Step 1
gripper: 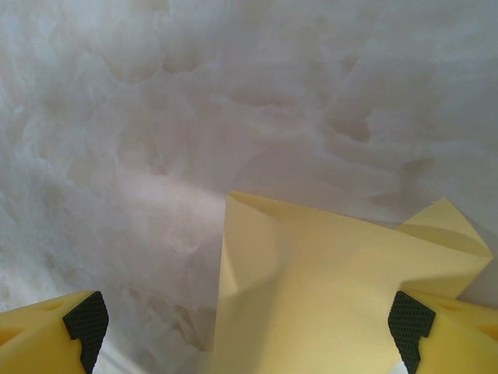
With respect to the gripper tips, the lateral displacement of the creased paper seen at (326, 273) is 2.6cm to the right.
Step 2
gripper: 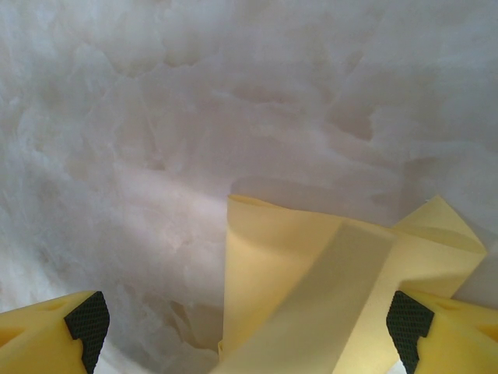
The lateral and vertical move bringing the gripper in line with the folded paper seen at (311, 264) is 2.0cm to the right and 0.7cm up.
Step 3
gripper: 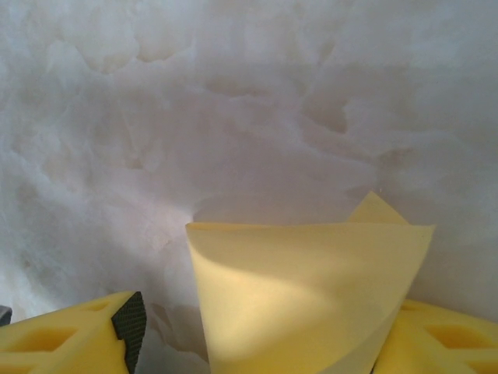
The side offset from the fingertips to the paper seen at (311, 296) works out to 1.7cm to the right.
